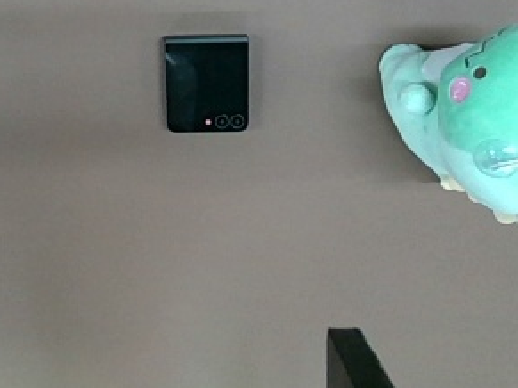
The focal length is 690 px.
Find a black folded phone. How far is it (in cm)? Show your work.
Position in the image: (205, 82)
Edge pixels: (206, 36), (206, 132)
Apparent span = 132 - 36 = 96 px
True span: about 8.3 cm
Depth = focal length * true span / apparent span = 690 * 8.3 / 96 = 59.7 cm
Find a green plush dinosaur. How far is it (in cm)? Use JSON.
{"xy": [504, 118], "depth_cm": 41.6}
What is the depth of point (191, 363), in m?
0.67
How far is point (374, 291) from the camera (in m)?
0.64
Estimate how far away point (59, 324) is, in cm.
66.4
